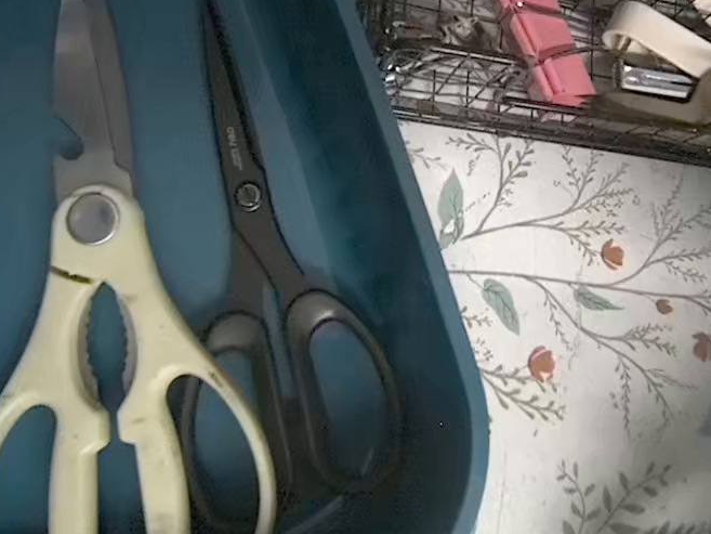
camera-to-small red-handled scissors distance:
No small red-handled scissors visible.
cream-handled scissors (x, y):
(82, 368)
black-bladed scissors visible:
True.
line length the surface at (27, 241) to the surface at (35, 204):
0.4 in.
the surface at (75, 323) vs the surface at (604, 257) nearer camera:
The surface at (75, 323).
